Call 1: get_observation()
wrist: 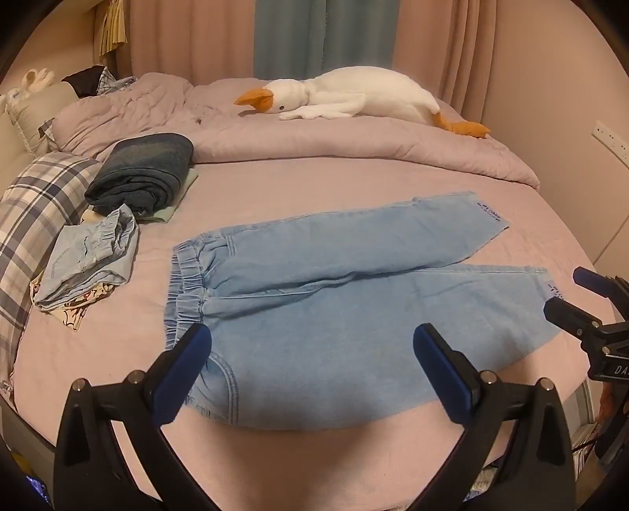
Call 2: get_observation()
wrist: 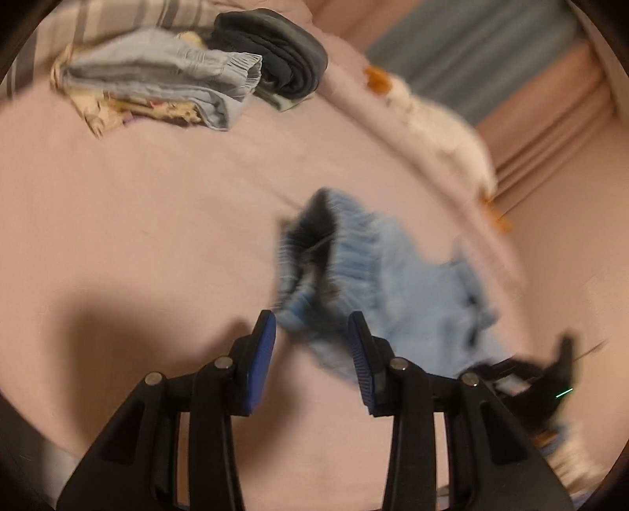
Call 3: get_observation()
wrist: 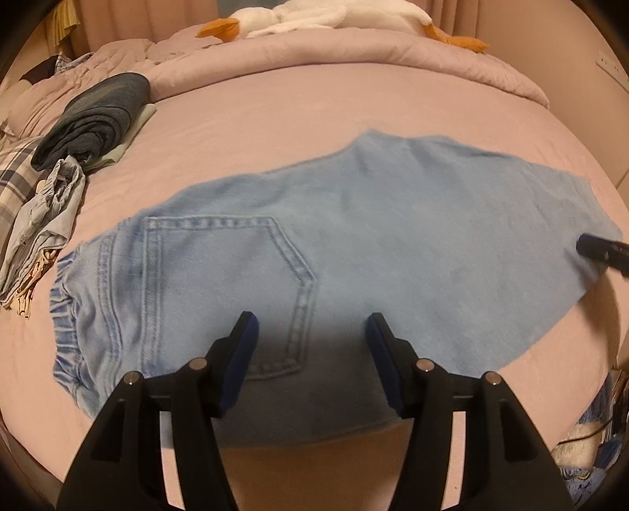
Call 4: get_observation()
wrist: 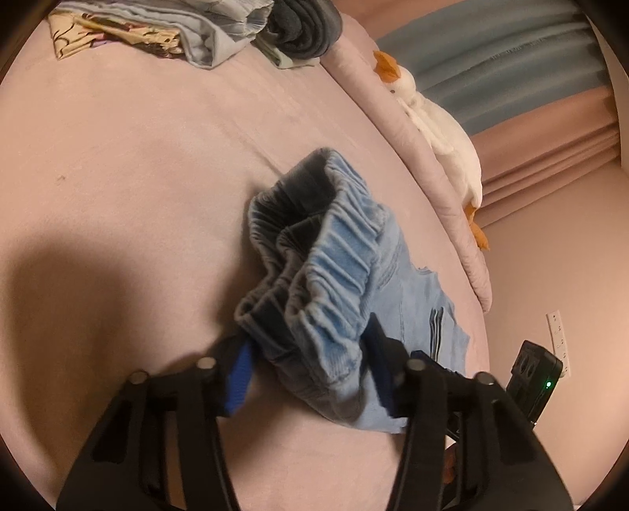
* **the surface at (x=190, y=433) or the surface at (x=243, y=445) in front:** the surface at (x=190, y=433)
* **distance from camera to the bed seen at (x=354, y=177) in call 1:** 487 millimetres
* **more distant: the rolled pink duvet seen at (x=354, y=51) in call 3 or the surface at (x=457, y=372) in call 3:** the rolled pink duvet seen at (x=354, y=51) in call 3
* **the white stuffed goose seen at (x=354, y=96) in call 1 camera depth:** 587 millimetres
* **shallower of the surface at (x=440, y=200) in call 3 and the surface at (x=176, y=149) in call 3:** the surface at (x=440, y=200) in call 3
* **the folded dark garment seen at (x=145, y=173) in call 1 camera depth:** 322 millimetres
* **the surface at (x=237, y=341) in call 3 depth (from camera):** 88 millimetres
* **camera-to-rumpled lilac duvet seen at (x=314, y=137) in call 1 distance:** 508 millimetres
